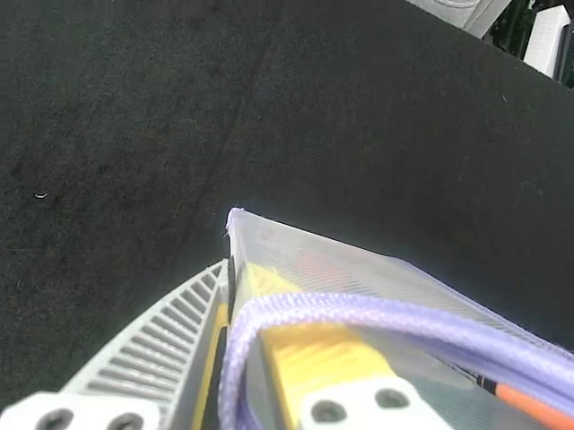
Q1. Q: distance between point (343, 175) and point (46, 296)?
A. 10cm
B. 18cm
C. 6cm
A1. B

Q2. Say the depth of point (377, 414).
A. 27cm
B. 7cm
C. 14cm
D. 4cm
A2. B

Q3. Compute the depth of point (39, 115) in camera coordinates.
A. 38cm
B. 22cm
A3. B

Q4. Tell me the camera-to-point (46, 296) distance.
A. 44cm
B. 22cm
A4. B

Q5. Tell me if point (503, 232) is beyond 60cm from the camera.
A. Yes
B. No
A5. B

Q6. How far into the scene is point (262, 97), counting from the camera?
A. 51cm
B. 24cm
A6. B

